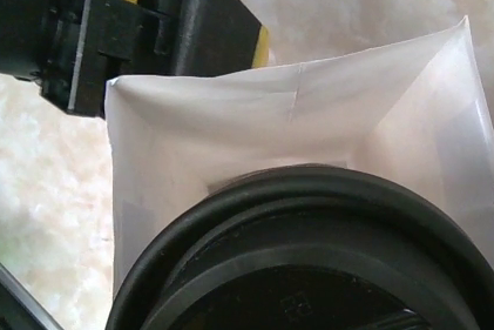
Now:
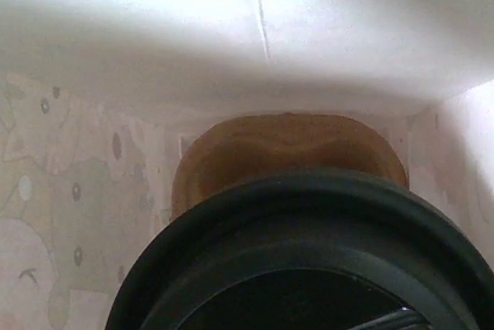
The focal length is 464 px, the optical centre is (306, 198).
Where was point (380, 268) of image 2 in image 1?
moved
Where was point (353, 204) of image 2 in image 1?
moved
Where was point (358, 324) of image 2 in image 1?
moved
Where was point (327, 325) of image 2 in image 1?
moved
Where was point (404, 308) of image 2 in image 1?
moved
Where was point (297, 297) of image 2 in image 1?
moved
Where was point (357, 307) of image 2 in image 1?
moved
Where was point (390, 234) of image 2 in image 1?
on the gripper
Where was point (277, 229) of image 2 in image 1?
on the gripper
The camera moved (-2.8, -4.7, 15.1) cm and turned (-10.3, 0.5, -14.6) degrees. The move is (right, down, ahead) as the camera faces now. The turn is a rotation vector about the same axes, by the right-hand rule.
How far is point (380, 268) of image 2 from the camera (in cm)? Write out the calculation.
Same point in image 1: it moved, so can't triangulate
Depth by eye ≈ 7.4 cm
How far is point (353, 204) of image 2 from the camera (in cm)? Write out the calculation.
Same point in image 1: it moved, so can't triangulate
Depth by eye ≈ 8.8 cm
